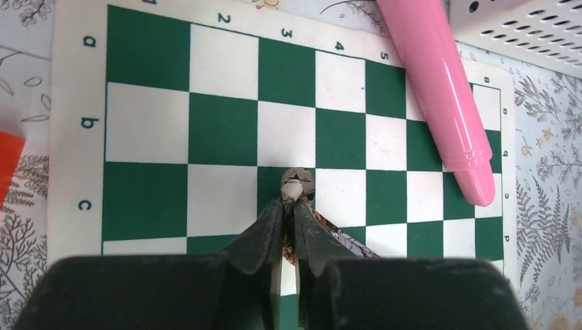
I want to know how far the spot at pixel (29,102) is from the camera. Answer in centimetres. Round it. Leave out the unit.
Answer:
13
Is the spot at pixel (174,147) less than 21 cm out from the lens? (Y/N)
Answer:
Y
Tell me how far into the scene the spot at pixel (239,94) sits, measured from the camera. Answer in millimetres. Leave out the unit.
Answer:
164
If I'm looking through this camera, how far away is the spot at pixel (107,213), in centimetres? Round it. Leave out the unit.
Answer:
14
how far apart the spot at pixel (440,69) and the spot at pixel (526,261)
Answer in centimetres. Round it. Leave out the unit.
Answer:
21
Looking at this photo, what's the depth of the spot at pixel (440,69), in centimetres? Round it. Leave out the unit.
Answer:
19
